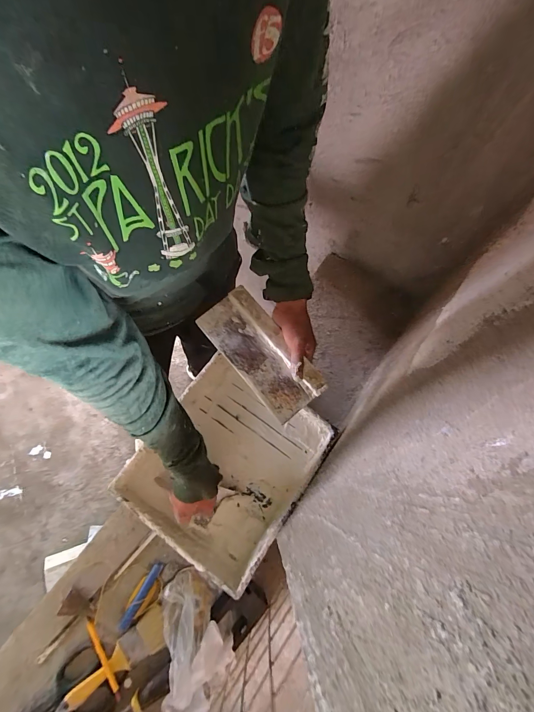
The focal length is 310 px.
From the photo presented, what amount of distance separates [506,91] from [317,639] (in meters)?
0.584

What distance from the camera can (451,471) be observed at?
0.616ft

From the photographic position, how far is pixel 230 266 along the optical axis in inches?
26.68

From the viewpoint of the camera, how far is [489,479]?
0.154 meters

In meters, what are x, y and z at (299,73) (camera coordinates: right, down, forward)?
(0.035, -0.306, 0.336)

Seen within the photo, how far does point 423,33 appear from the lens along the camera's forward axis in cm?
38.3

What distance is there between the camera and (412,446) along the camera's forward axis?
0.263 meters

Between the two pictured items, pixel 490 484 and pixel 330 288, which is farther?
pixel 330 288

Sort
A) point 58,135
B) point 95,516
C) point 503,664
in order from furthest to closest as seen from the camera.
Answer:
point 95,516
point 58,135
point 503,664

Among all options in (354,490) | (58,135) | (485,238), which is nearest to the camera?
(58,135)

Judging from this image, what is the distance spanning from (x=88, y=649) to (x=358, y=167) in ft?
3.267

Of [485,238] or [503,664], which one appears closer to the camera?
[503,664]

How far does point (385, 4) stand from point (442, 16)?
0.248 feet

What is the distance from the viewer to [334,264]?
0.800 meters

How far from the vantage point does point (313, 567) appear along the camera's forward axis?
0.286m

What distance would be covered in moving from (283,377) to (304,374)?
0.038 metres

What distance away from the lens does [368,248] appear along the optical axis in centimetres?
71.9

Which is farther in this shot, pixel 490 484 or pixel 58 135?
pixel 58 135

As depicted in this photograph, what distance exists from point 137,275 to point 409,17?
45.7cm

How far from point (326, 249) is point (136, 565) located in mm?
808

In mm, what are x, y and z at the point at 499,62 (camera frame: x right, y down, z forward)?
(269, -341, 361)

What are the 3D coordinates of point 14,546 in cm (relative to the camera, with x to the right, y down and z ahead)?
(-94.2, 70.9, 116.0)

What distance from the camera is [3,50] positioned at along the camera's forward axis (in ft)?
0.471
